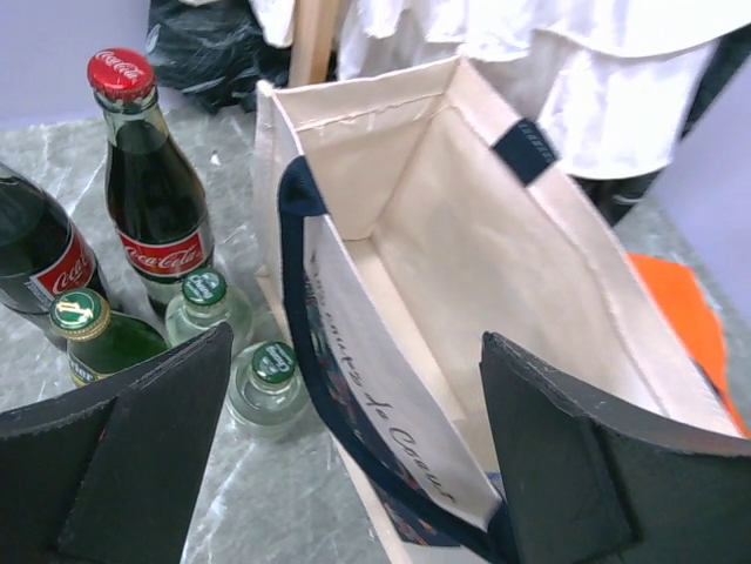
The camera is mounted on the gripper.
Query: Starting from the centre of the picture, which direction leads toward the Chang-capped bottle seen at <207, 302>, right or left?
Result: left
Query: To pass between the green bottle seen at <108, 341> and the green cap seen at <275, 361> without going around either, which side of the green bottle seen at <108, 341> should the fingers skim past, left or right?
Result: right
